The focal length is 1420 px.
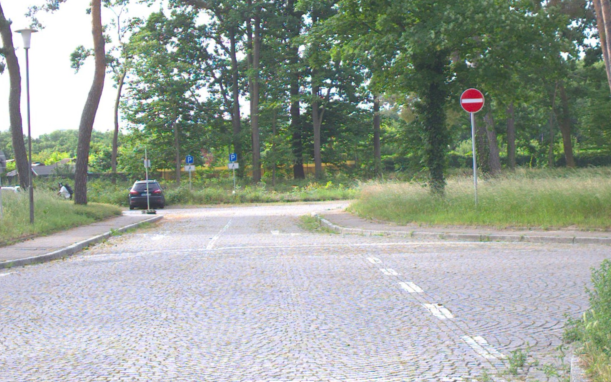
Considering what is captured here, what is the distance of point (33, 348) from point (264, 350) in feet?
7.04

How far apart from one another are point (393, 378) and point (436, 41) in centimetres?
2655

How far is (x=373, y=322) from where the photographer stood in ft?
45.8

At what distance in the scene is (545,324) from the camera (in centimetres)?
1355

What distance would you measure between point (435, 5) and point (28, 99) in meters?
28.0

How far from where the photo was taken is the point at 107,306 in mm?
16390

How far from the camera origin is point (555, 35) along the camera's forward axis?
38.4 m

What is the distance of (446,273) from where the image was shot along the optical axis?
20234mm

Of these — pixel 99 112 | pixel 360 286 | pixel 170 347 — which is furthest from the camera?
pixel 99 112

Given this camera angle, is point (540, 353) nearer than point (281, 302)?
Yes

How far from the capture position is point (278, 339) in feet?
41.9

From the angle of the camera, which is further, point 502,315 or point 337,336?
point 502,315

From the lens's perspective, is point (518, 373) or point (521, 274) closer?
point (518, 373)

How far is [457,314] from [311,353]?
3253 millimetres

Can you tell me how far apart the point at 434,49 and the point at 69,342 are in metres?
24.3

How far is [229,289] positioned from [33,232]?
17757 millimetres

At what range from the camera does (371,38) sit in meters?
40.8

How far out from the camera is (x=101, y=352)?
12.1 meters

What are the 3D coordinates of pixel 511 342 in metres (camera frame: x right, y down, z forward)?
(1.77, 1.29, 12.26)

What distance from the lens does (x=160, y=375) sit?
1061cm

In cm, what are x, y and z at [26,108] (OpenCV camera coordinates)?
(-1207, -356, 6137)

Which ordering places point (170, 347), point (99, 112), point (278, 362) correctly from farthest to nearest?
point (99, 112) > point (170, 347) > point (278, 362)

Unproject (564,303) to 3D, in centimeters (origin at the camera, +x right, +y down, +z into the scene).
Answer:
(280, 121, 1548)
